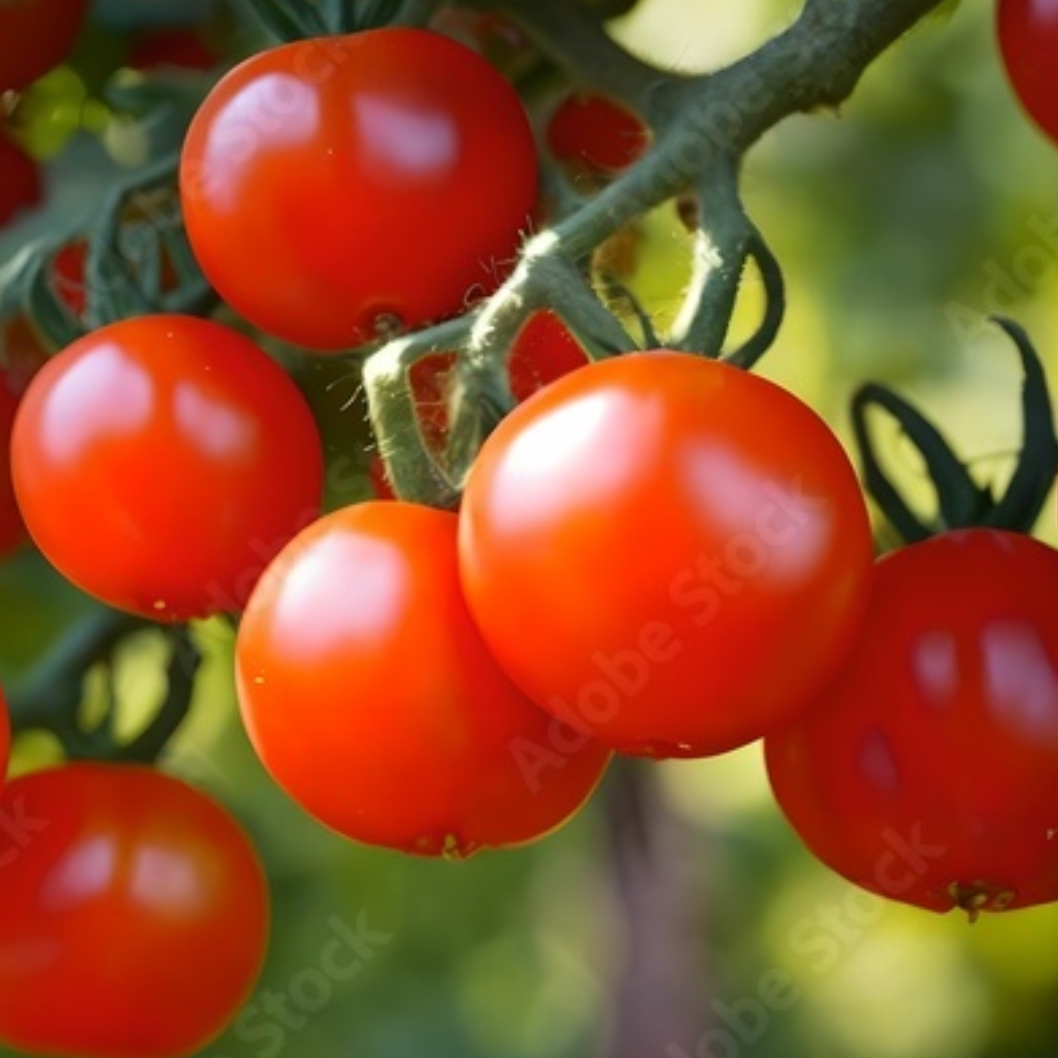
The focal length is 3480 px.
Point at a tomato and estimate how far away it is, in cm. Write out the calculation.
Location: (665, 551)
Endpoints: (481, 460), (848, 649)
Size in the image = √((848 - 481)² + (649 - 460)²) = 413 px
Real size ≈ 3.0 cm
Distance from the camera = focal length · real size / size in the image = 3480 · 3.0 / 413 = 25.3 cm
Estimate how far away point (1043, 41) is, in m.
0.306
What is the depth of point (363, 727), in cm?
27.0
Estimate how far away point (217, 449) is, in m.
0.289
